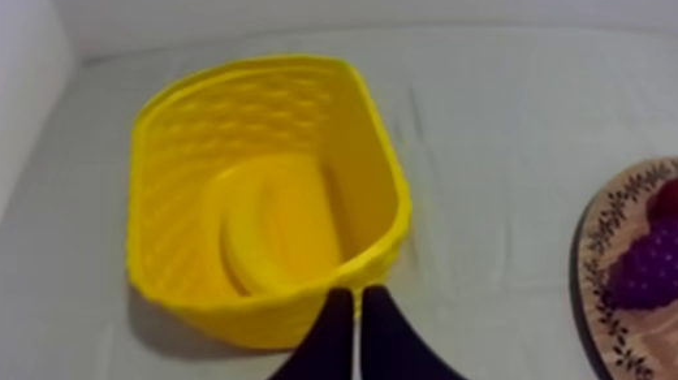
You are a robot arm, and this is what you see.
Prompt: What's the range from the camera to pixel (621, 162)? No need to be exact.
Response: approximately 49 centimeters

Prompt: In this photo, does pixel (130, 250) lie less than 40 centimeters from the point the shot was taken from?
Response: yes

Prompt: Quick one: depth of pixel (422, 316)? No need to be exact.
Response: approximately 40 centimeters

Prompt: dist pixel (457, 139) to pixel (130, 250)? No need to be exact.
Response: approximately 35 centimeters

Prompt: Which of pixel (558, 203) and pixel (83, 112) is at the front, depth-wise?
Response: pixel (558, 203)

